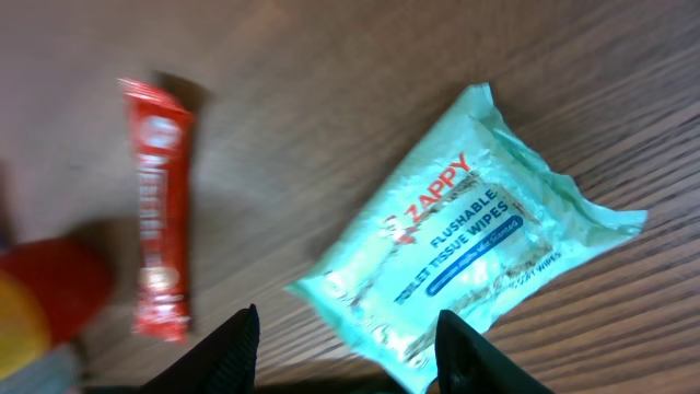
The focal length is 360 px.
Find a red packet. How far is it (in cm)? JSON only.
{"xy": [159, 119], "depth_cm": 17.1}
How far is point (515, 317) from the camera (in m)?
0.17
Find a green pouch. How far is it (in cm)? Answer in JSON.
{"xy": [477, 224], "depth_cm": 13.4}
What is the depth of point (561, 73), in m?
0.14
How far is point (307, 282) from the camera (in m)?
0.17
